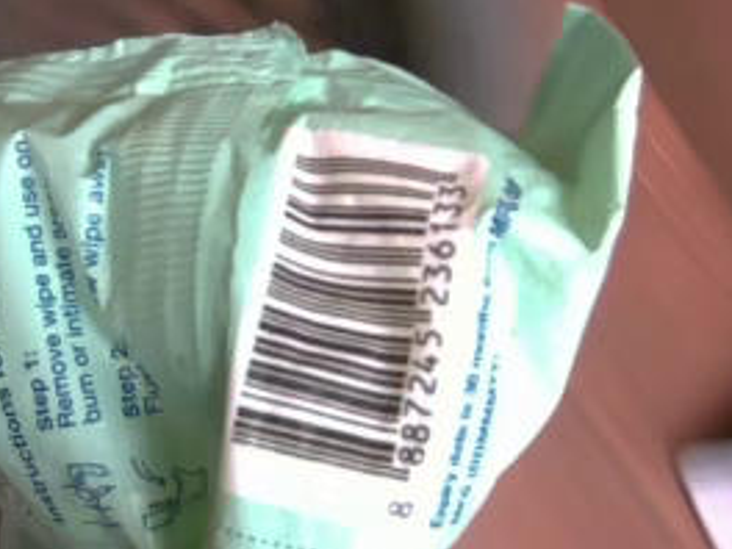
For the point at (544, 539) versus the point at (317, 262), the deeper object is the point at (544, 539).
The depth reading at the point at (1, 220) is 0.077 m.
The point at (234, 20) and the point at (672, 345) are 0.320 m apart.
